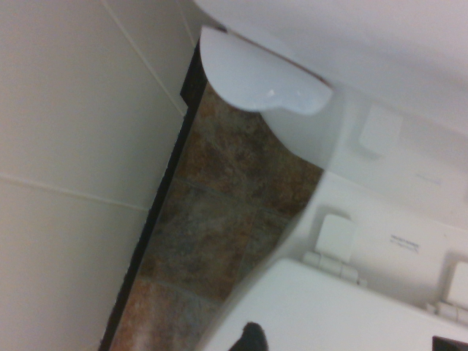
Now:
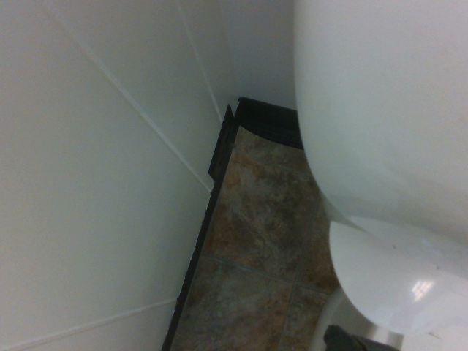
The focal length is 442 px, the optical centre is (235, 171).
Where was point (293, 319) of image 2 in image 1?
[256, 238]
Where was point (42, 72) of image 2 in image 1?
out of view
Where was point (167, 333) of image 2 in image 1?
[138, 240]
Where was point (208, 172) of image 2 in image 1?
[180, 94]
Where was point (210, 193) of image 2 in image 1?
[183, 117]
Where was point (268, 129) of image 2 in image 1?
hidden
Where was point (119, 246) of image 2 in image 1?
[84, 127]
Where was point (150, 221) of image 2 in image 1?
[116, 117]
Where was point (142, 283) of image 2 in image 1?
[109, 176]
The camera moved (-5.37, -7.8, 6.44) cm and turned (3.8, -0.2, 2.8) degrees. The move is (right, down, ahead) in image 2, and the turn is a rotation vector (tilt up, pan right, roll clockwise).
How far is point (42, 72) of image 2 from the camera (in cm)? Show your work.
In image 1: out of view, so can't triangulate
Depth ~ 24.5 cm
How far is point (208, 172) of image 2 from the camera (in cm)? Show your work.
In image 1: (180, 94)
Lens distortion: small
Corrected for the turn = (180, 94) rotated by (-3.8, 0.2, -2.8) degrees = (179, 127)
Shift in y = 127 - 172 = -45 px
Pixels from centre = 127 - 171 = -44 px
Depth = (focal length * move down - pixels from centre * move ahead) / shift = (442 * (-7.8) - (-44) * 6.44) / (-45) = (-3447.6 - (-283.36)) / (-45) = -3164.24 / (-45) = 70.3 cm
